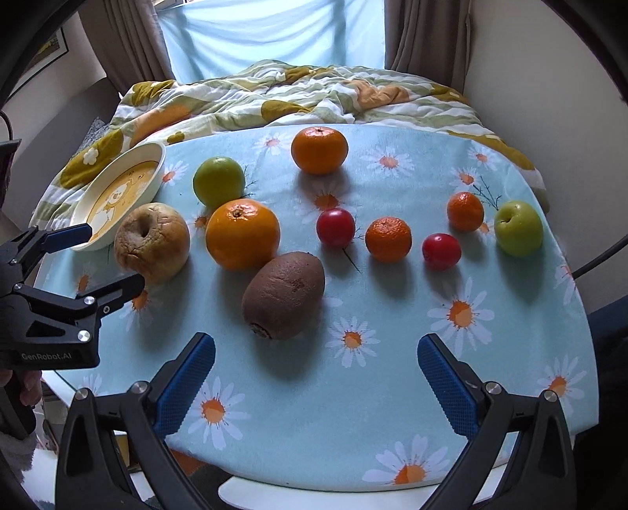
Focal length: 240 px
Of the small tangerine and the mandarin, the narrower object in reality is the small tangerine.
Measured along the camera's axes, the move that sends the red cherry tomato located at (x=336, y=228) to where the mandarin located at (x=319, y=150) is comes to 12mm to the left, 81mm up and 28mm forward.
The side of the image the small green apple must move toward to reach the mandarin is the left.
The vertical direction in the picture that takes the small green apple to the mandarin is up.
